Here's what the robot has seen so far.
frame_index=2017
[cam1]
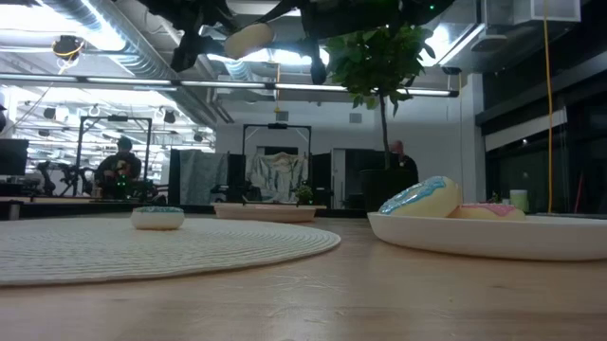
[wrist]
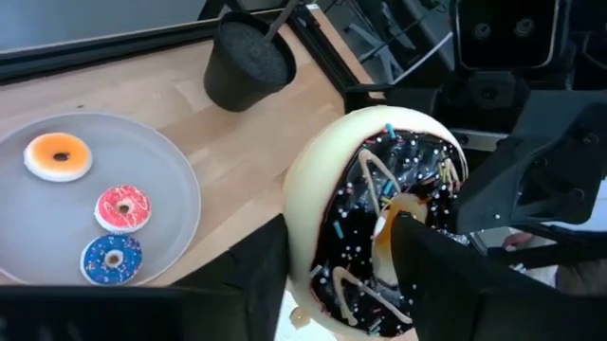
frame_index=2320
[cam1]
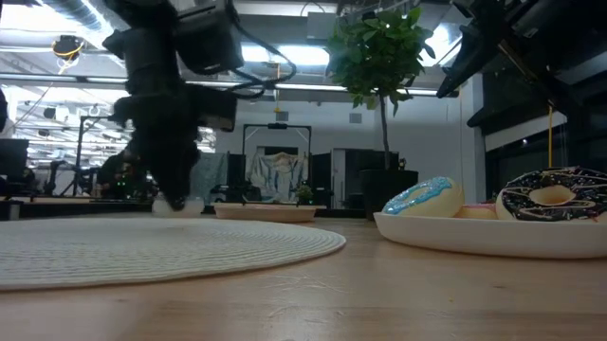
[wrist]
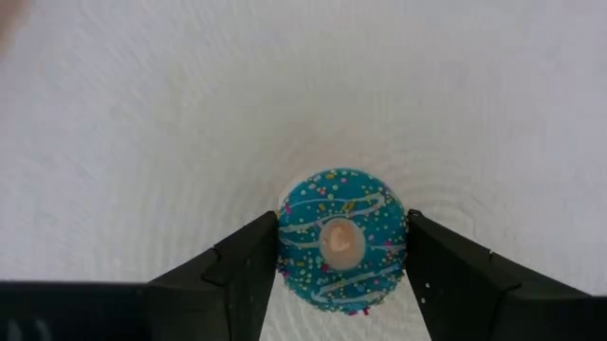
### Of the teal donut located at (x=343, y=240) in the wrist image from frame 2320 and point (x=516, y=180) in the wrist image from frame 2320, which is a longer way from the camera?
Of the teal donut located at (x=343, y=240) in the wrist image from frame 2320 and point (x=516, y=180) in the wrist image from frame 2320, the camera is farther from point (x=516, y=180) in the wrist image from frame 2320.

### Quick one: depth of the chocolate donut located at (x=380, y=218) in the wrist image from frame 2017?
The chocolate donut located at (x=380, y=218) in the wrist image from frame 2017 sits 99 millimeters from the camera.

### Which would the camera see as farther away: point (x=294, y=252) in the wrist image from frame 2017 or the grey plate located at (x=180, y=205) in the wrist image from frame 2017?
Measured from the camera, the farther of point (x=294, y=252) in the wrist image from frame 2017 and the grey plate located at (x=180, y=205) in the wrist image from frame 2017 is the grey plate located at (x=180, y=205) in the wrist image from frame 2017.

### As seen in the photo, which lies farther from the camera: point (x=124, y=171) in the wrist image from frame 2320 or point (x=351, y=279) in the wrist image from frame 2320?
Comparing point (x=124, y=171) in the wrist image from frame 2320 with point (x=351, y=279) in the wrist image from frame 2320, the object at greater depth is point (x=124, y=171) in the wrist image from frame 2320.

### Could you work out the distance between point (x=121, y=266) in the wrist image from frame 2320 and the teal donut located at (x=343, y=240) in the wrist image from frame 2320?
As the crow flies, point (x=121, y=266) in the wrist image from frame 2320 to the teal donut located at (x=343, y=240) in the wrist image from frame 2320 is 80 millimeters.

